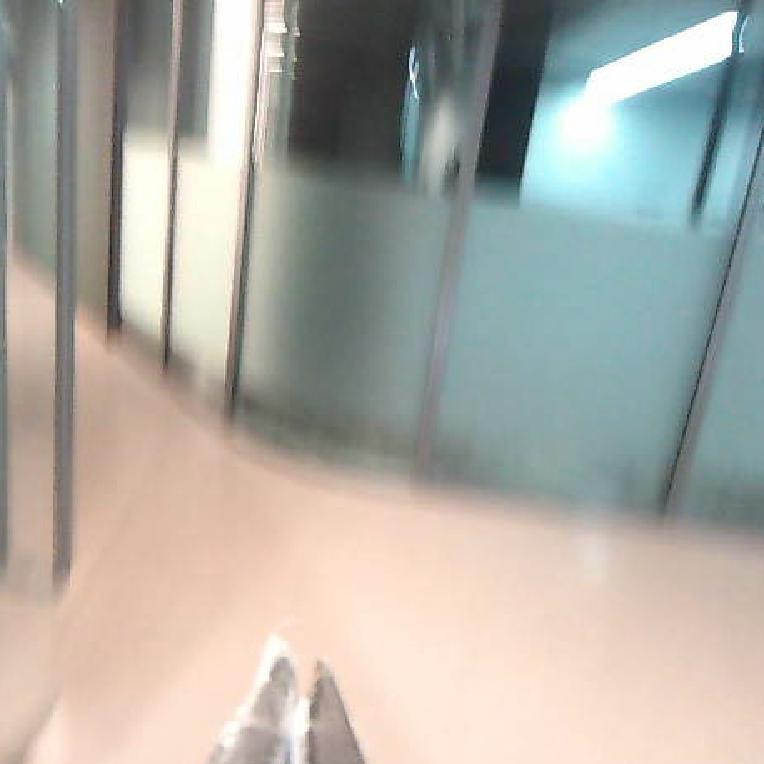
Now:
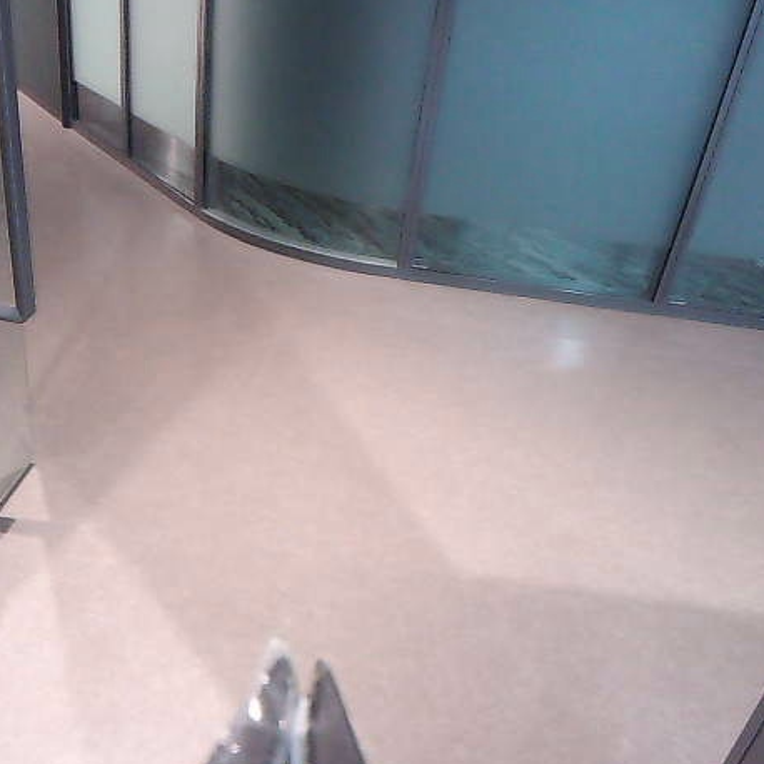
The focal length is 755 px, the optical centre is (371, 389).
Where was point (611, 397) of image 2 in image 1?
[624, 624]
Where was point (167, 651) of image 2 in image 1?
out of view
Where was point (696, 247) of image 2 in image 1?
[701, 461]
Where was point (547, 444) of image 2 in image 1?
[561, 680]
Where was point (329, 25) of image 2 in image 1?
[350, 271]
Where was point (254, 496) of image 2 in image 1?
hidden
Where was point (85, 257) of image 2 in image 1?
[120, 476]
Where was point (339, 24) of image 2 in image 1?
[359, 270]
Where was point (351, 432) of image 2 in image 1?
[365, 668]
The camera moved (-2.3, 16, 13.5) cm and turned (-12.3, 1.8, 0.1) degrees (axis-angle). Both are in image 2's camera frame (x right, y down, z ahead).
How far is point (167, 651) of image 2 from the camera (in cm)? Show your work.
Match in image 1: out of view, so can't triangulate
Depth ≈ 113.3 cm
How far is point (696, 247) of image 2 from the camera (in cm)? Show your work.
Match in image 1: (701, 461)
Lens distortion: small
Corrected for the turn = (701, 461) rotated by (12.3, -1.8, -0.1) degrees = (674, 298)
Parallax in y = 298 − 247 = 51 px
Pixels from centre = 298 − 389 = -91 px
Depth = (focal length × move down − pixels from centre × move ahead) ÷ parallax = (755 × 16 − (-91) × 13.5) ÷ 51 = (12080 − (-1228.5)) ÷ 51 = 13308.5 ÷ 51 = 261.0 cm
